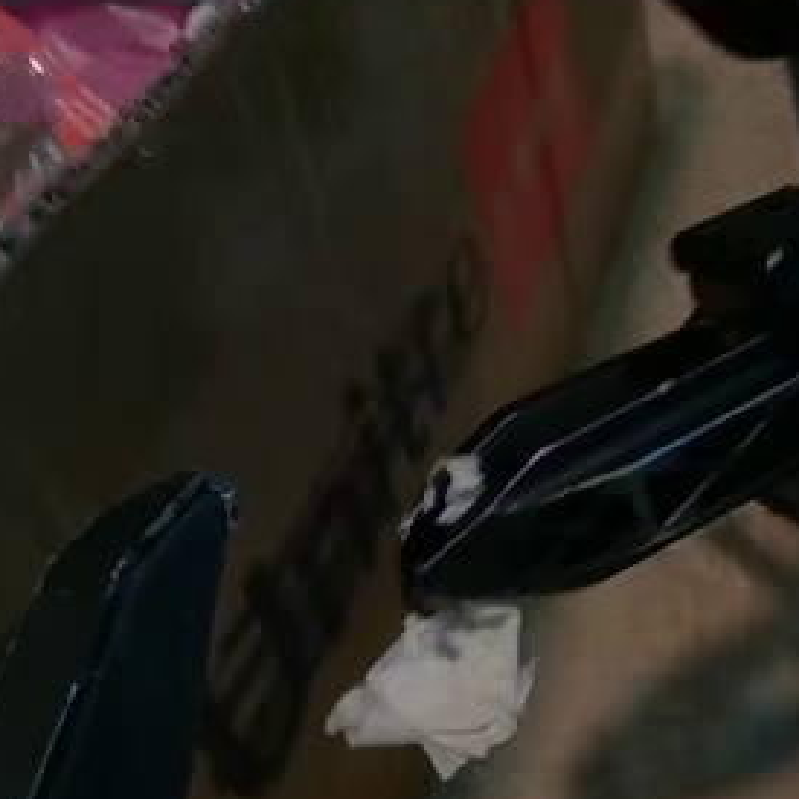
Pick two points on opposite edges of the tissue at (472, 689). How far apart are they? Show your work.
Real size ~ 2.4 cm
Endpoints: (380, 657), (525, 708)
Size in pixels = sqrt((525 - 380)**2 + (708 - 657)**2) = 154 px
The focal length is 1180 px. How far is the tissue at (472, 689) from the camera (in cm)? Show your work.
Distance from the camera = focal length * real size / size in pixels = 1180 * 2.4 / 154 = 18.4 cm
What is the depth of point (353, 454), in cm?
21.6
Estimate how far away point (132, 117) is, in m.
0.148
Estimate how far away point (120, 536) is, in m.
0.091
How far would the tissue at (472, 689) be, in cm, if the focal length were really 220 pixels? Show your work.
Distance from the camera = focal length * real size / size in pixels = 220 * 2.4 / 154 = 3.4 cm
